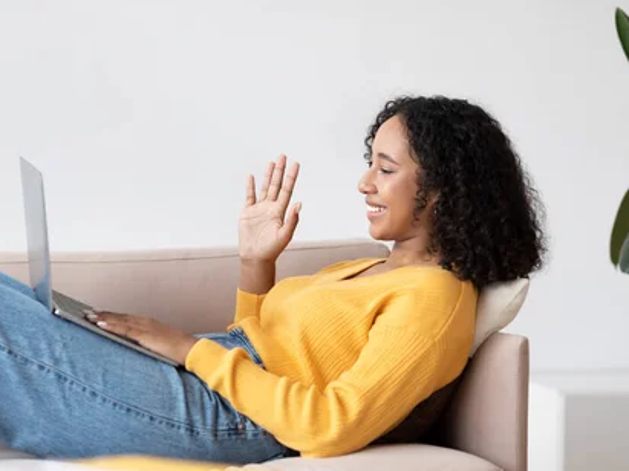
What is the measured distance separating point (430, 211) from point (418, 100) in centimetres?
22

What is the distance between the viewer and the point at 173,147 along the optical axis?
3.39m

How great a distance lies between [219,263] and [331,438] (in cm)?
70

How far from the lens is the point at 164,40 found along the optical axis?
3.37m

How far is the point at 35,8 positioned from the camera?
3.28 m

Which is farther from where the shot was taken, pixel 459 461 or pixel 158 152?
pixel 158 152

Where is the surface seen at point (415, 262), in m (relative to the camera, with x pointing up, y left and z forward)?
(-0.05, -0.19, 2.21)

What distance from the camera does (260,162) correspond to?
343cm

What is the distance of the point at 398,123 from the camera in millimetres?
2247

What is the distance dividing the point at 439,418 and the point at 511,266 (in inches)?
12.4

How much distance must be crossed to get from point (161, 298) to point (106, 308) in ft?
0.37

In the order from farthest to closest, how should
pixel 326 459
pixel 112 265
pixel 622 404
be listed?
pixel 622 404
pixel 112 265
pixel 326 459

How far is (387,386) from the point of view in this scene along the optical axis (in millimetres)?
1901

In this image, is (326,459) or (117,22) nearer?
(326,459)

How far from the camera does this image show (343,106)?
11.4ft

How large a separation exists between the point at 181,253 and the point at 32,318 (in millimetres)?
606

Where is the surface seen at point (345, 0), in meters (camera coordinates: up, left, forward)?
(0.67, -0.09, 3.47)

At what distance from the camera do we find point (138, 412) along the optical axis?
6.35 ft

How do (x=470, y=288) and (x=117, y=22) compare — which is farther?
(x=117, y=22)

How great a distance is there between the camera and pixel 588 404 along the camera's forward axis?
2888 millimetres

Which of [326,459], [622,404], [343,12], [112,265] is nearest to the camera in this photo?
[326,459]

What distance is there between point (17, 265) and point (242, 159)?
108cm

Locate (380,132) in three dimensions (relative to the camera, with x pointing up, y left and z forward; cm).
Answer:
(19, -12, 227)
